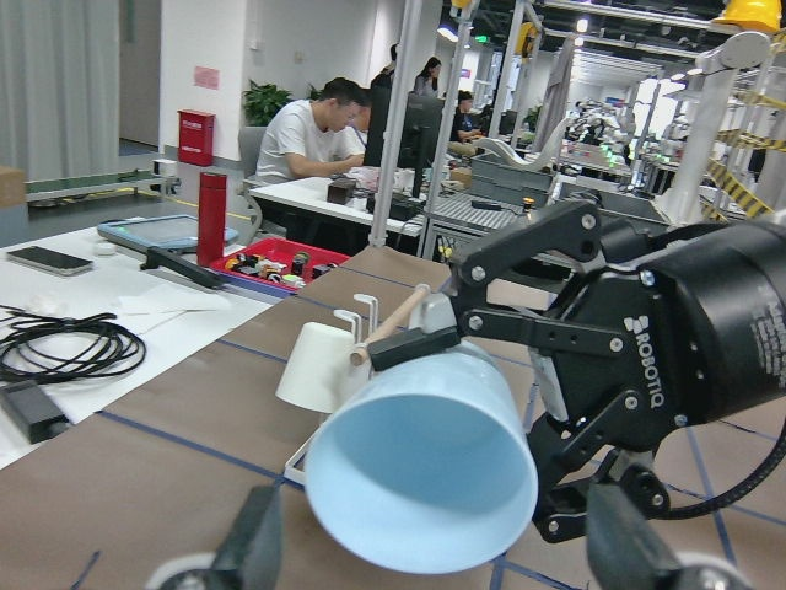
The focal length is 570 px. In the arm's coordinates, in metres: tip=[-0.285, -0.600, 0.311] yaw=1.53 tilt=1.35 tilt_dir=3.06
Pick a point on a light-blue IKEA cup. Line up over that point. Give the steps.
Light-blue IKEA cup: pixel (421, 476)
Where the gripper would land: below the picture
Gap right in the picture ≈ 0.006 m
Gap up in the picture ≈ 0.069 m
Picture right, in the arm's axes = (cos(yaw), sin(yaw)) = (cos(1.53), sin(1.53)) = (0.041, 0.999)
Picture up, in the arm's axes = (-sin(yaw), cos(yaw)) = (-0.999, 0.041)
Move = gap right · picture right + gap up · picture up = 0.006 · (0.041, 0.999) + 0.069 · (-0.999, 0.041) = (-0.069, 0.009) m
New position = tip + move = (-0.285, -0.600) + (-0.069, 0.009) = (-0.354, -0.591) m
Length of the move = √((-0.069)² + 0.009²) = 0.070 m
Lined up already (within 0.02 m)? 0.070 ≥ 0.02, so no
